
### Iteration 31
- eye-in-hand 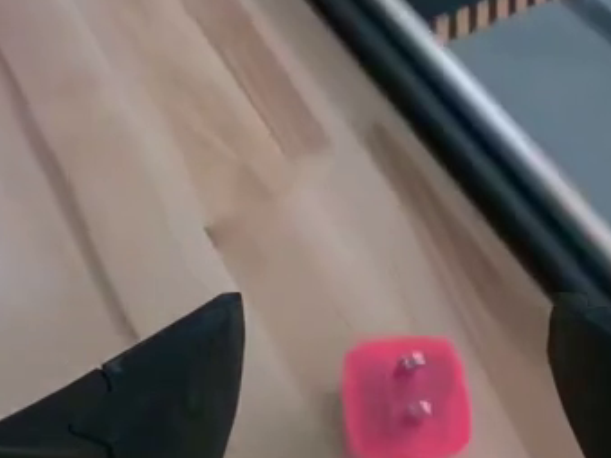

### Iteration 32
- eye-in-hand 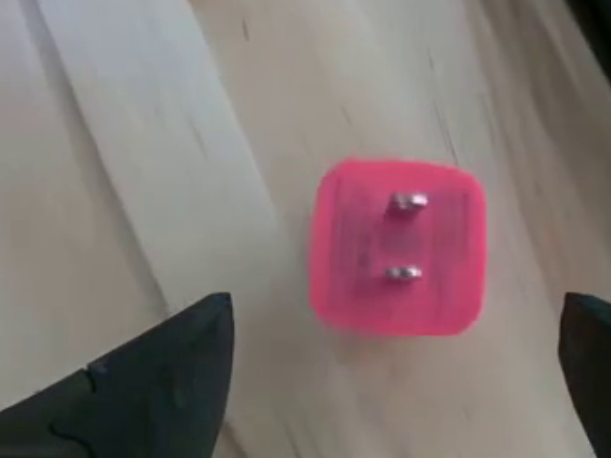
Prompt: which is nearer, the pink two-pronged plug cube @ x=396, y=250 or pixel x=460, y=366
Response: the pink two-pronged plug cube @ x=396, y=250

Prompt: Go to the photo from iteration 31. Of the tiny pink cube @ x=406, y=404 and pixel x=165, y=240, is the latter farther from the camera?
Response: yep

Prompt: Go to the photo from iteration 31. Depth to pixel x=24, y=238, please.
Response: approx. 9.0 inches

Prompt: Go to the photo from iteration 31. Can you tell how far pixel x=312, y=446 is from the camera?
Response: approx. 7.6 inches

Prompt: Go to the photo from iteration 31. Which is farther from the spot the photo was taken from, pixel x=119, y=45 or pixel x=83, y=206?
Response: pixel x=119, y=45

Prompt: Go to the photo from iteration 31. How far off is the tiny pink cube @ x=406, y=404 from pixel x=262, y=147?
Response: approx. 5.1 inches

